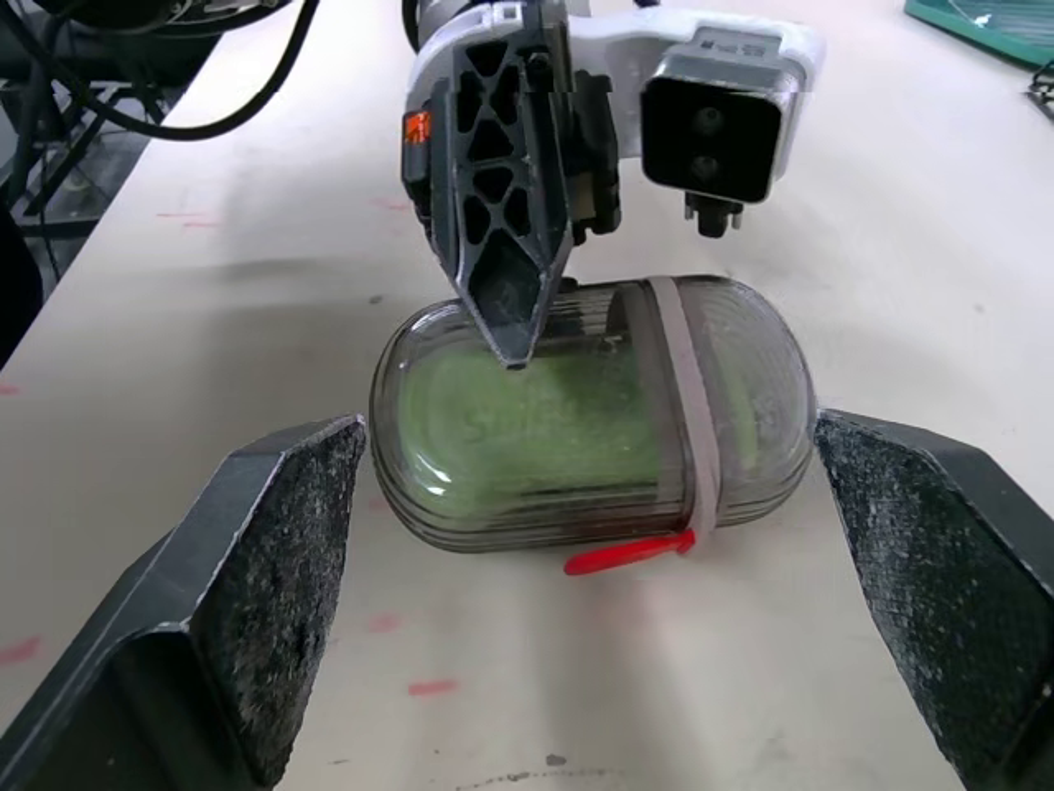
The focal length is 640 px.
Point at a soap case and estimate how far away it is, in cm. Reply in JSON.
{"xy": [542, 430], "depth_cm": 14.9}
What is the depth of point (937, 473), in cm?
7.1
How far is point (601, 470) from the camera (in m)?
0.146
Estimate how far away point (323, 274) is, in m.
0.254
